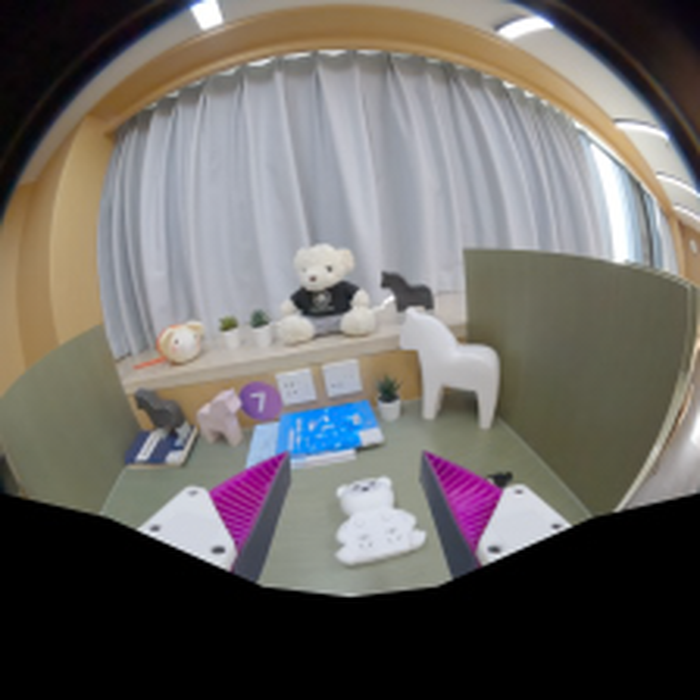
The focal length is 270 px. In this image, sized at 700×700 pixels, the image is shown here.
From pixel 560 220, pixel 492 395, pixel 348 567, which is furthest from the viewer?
pixel 560 220

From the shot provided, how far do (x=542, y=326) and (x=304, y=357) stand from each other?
523mm

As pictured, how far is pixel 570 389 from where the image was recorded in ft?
1.105

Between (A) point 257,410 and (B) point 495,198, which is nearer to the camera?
(A) point 257,410

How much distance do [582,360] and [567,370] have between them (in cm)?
4.2

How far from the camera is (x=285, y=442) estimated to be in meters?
0.588

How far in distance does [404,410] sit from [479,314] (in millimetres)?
310

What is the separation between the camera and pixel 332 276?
0.664 metres

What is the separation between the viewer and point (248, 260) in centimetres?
101.7

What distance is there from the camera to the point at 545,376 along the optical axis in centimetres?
40.3

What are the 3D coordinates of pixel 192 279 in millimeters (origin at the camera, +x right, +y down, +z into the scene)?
(-578, -254, 856)

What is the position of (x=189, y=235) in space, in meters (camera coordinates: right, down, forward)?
(-0.594, -0.416, 0.813)

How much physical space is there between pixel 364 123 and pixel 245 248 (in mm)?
706

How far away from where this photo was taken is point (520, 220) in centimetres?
95.2

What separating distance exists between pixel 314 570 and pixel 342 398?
44.5 cm

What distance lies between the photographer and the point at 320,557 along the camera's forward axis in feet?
1.082

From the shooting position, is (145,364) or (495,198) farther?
(495,198)

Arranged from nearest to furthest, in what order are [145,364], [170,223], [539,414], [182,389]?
[539,414]
[182,389]
[145,364]
[170,223]

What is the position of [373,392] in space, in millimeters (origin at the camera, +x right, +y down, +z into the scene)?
(60, 112, 704)

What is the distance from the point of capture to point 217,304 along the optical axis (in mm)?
1024

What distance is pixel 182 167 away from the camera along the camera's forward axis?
2.462 feet

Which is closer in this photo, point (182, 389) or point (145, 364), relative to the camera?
point (182, 389)

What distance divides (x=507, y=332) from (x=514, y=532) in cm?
52.6
